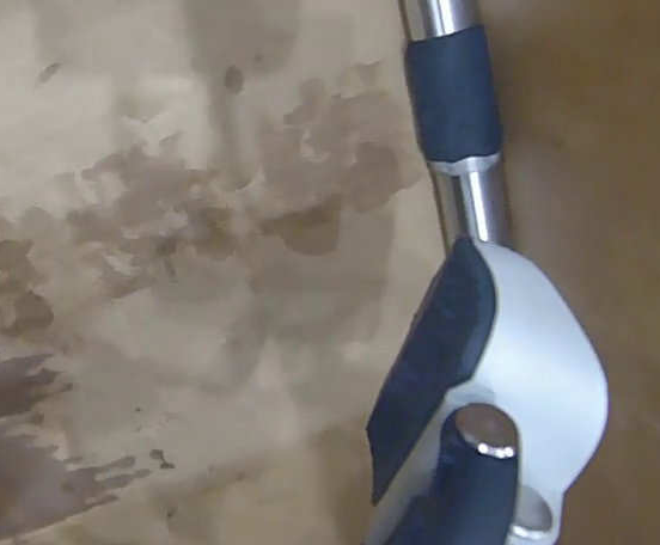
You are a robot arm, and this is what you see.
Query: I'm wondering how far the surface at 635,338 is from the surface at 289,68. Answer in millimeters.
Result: Estimated: 117 millimetres.
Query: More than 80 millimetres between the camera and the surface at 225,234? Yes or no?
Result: yes
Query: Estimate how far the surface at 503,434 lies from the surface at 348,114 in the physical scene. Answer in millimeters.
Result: 123 millimetres or so.
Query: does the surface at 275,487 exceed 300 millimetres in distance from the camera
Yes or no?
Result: no
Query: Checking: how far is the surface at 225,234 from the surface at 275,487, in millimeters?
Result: Just about 93 millimetres.
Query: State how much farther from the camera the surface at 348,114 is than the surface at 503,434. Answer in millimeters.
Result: Estimated 102 millimetres.
